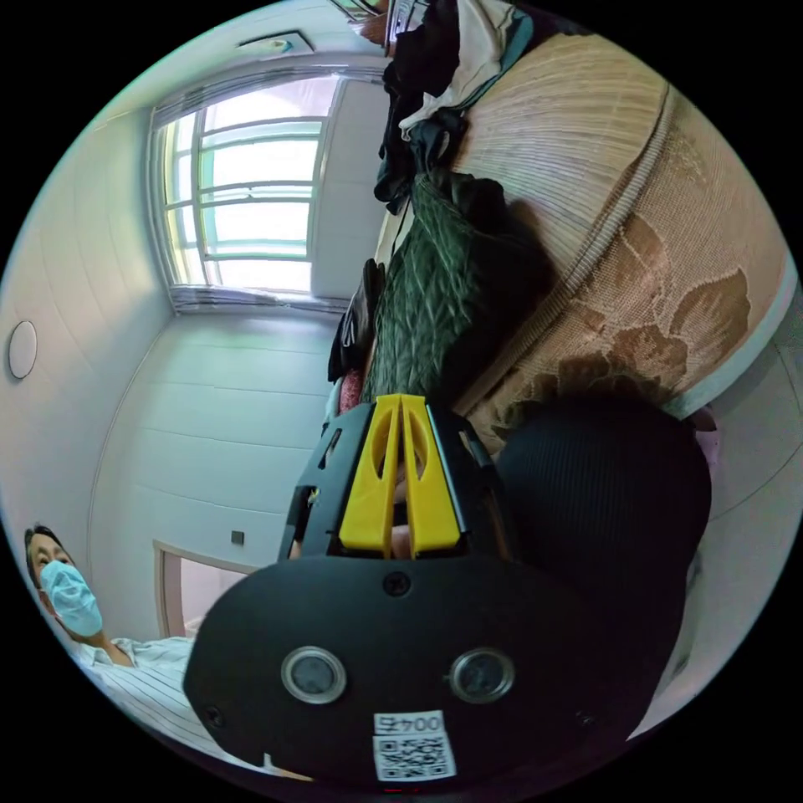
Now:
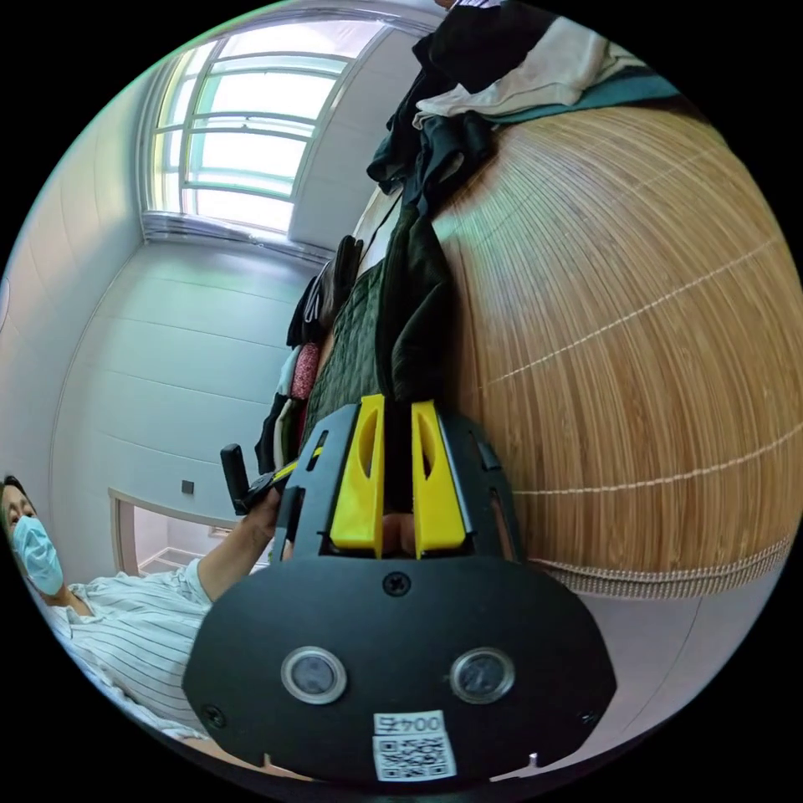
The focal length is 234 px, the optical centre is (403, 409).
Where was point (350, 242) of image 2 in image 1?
[372, 265]
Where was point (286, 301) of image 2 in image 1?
[320, 352]
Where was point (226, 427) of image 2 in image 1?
[272, 475]
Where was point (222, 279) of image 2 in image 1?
[256, 340]
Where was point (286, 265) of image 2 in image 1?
[315, 321]
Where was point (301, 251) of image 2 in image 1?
[326, 305]
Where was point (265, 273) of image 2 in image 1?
[296, 331]
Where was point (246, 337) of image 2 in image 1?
[286, 389]
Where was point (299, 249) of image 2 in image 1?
[324, 304]
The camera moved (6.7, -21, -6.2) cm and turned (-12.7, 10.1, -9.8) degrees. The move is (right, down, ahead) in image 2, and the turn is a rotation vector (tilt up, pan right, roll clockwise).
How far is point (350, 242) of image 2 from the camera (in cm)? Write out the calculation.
In image 1: (372, 265)
Lens distortion: too large to triangulate
Estimated depth: about 88.5 cm
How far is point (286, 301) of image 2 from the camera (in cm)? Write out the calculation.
In image 1: (320, 352)
Lens distortion: too large to triangulate
Estimated depth: about 244.9 cm
